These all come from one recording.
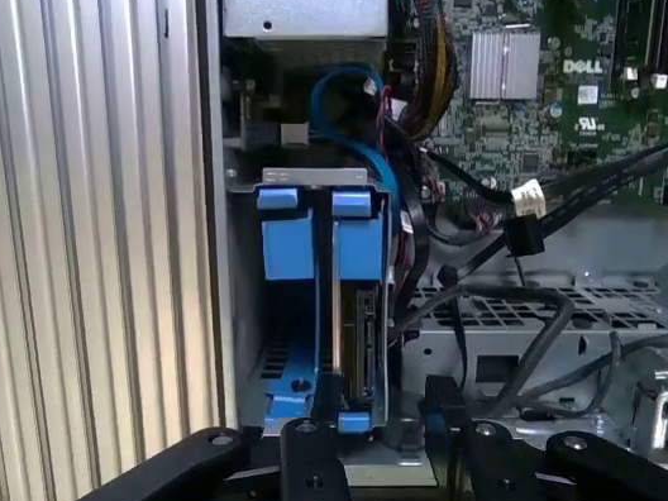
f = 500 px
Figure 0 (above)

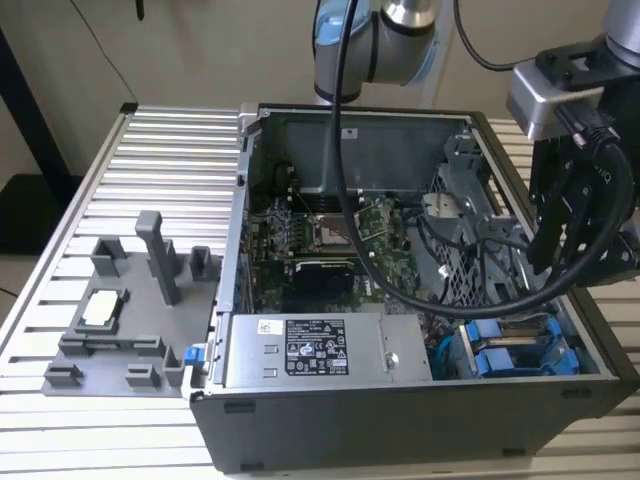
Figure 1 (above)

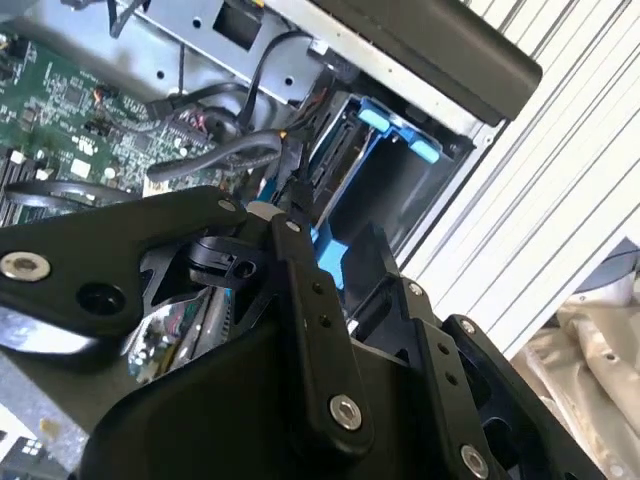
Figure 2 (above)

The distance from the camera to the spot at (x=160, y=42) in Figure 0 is 35 cm.
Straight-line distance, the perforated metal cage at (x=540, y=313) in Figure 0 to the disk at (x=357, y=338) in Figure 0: 14 cm.
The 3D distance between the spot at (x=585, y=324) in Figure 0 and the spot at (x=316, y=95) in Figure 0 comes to 20 cm.
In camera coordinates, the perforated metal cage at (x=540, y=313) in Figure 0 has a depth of 31 cm.
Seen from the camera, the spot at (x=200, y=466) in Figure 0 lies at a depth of 10 cm.
